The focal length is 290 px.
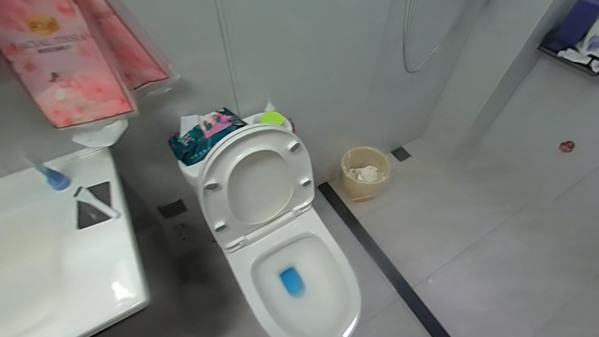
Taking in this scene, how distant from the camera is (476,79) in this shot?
1.466 metres

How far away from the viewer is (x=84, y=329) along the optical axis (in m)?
0.525

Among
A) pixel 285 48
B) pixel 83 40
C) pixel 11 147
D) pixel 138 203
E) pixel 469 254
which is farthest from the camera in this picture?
pixel 469 254

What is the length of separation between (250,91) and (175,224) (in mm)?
650

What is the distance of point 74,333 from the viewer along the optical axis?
0.521 metres

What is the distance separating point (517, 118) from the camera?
1.590 meters

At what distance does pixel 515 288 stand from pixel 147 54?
1.787m

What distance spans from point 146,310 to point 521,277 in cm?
175.7

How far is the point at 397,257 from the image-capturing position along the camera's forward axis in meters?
1.485

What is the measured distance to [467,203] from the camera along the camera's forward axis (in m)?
1.600

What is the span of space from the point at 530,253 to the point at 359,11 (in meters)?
1.458

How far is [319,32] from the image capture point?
0.978m

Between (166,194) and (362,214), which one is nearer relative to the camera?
(166,194)

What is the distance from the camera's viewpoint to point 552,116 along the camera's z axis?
1476 millimetres

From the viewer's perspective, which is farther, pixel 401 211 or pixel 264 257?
pixel 401 211

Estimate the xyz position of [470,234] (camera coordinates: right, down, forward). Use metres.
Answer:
(0.907, 0.349, 1.532)

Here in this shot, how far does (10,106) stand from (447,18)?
62.33 inches

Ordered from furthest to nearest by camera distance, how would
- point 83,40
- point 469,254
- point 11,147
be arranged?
1. point 469,254
2. point 11,147
3. point 83,40

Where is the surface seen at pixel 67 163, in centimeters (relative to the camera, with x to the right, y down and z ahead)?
(-60.6, -1.3, 75.5)

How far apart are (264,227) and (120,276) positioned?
52.5 centimetres

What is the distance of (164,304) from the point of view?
50.44 inches

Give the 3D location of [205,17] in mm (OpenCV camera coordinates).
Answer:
(-229, -370, 708)

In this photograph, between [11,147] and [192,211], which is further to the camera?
[192,211]
